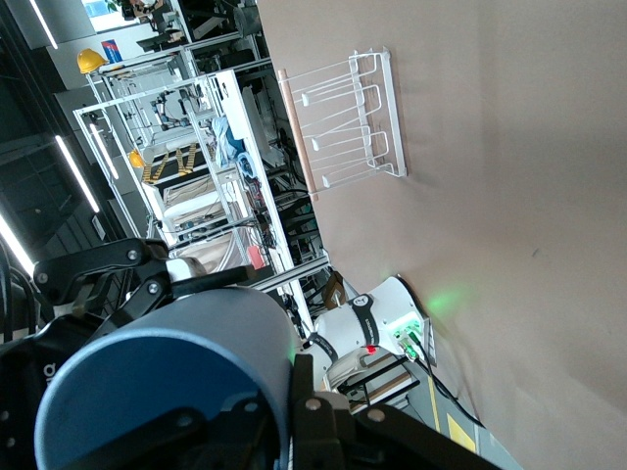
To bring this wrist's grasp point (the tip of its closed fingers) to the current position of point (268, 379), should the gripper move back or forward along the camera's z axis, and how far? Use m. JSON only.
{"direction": "back", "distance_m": 0.044}

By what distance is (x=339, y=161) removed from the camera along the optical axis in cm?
95.7

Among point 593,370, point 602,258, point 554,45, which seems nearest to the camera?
point 554,45

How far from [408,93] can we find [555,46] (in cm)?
28.8

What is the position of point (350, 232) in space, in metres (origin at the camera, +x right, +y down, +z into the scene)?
(0.114, -0.013, 1.263)

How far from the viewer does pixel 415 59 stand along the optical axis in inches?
23.35

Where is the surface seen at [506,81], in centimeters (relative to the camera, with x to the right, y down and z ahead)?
(22.7, -18.5, 44.9)

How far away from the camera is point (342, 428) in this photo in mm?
111

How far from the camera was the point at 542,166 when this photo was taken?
446 millimetres

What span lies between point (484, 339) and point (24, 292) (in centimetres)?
71.1

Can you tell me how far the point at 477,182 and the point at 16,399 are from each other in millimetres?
569

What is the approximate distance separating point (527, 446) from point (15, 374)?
820mm

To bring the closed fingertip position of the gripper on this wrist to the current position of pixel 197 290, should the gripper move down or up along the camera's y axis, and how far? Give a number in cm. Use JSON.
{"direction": "up", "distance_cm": 3.1}

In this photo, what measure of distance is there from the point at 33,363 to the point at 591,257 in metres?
0.522

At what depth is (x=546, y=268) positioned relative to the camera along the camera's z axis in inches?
19.70

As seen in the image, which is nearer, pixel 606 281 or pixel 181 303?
pixel 181 303

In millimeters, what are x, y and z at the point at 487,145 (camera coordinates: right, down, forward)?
(235, -125, 518)

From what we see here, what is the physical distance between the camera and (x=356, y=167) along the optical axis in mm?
946

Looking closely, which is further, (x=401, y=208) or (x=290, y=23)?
(x=290, y=23)

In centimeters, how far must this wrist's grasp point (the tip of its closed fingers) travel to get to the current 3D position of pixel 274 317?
2.7

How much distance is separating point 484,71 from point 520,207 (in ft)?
0.593

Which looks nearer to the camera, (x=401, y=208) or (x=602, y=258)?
(x=602, y=258)

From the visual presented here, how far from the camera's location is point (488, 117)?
498mm

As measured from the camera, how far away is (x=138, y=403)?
165 mm

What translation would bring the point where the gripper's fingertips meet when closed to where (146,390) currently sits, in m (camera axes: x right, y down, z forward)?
(-0.066, 0.010, 0.007)

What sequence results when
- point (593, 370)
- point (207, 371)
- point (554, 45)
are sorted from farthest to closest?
point (593, 370) → point (554, 45) → point (207, 371)

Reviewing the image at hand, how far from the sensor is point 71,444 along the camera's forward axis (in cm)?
13.2
